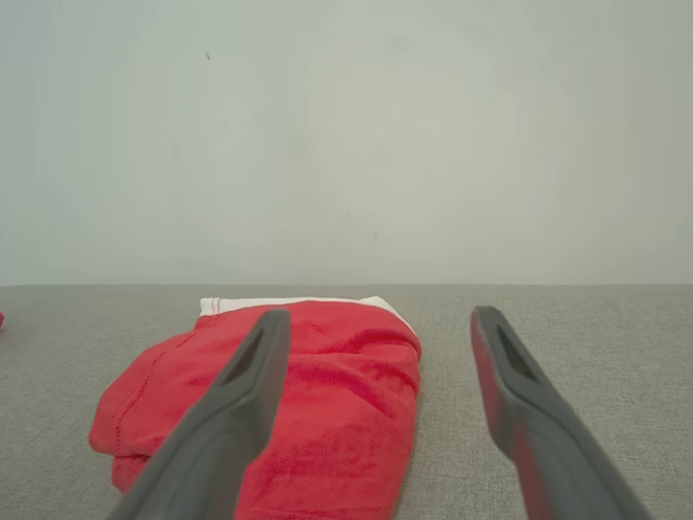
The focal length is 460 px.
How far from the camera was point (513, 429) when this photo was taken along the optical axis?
0.077m

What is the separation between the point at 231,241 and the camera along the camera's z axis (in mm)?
708

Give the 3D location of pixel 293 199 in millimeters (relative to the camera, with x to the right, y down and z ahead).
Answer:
(-72, -83, 656)

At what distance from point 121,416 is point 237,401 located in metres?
0.200

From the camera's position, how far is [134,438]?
0.775 ft

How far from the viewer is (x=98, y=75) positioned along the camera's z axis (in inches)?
26.77

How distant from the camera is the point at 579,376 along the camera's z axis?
0.295m

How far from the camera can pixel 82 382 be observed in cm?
36.7

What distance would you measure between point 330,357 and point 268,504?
8.4 centimetres

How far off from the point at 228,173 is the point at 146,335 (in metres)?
0.307

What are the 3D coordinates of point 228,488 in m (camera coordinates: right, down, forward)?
(-0.020, 0.039, 0.075)

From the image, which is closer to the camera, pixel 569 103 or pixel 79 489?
pixel 79 489

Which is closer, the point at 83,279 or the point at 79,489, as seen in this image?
the point at 79,489

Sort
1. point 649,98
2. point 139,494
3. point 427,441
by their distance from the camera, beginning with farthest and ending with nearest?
1. point 649,98
2. point 427,441
3. point 139,494

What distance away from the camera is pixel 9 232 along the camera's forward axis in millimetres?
832

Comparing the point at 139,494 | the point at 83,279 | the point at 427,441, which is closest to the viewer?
the point at 139,494

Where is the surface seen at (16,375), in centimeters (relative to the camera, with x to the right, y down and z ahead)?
(-27.3, 9.6, 39.2)

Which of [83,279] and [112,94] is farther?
[83,279]

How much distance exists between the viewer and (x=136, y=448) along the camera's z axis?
23.2 centimetres

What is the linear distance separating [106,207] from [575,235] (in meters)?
0.689

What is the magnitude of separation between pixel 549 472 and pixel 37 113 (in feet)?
2.815

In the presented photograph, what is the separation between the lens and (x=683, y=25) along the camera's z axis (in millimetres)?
459

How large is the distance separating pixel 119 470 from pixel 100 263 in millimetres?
636
